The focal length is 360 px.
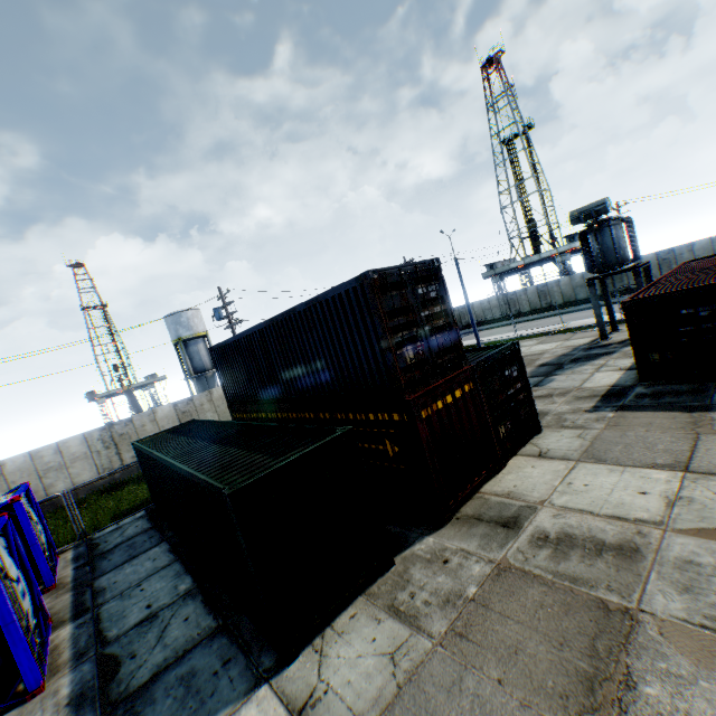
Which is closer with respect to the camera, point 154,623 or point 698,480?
point 698,480

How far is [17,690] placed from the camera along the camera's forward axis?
23.1 ft

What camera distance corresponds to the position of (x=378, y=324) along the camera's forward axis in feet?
26.5

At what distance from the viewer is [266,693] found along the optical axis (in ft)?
17.8

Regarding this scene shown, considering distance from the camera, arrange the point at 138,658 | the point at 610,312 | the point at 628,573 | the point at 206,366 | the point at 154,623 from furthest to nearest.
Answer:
the point at 206,366
the point at 610,312
the point at 154,623
the point at 138,658
the point at 628,573

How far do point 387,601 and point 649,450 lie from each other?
7157mm

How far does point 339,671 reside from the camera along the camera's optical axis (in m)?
5.40

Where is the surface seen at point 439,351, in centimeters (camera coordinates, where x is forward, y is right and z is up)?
(910, 206, 16)

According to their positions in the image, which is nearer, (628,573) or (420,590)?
(628,573)

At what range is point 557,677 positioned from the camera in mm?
4457

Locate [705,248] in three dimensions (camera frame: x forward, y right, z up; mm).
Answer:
(30609, 29701, 9326)

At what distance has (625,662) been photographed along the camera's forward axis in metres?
4.39

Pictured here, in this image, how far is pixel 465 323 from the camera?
164 ft

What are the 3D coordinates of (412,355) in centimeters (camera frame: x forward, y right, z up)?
(846, 128, 7)

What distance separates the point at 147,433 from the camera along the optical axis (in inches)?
899

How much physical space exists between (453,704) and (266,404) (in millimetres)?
10885

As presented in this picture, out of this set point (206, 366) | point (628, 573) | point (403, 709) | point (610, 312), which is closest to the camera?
point (403, 709)

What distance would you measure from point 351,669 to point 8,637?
6530mm

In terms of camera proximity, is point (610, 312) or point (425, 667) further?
point (610, 312)

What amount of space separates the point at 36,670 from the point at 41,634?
6.17 feet

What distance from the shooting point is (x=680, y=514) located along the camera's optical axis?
6406 mm

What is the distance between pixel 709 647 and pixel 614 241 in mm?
19907

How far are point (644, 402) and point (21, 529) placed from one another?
63.6ft
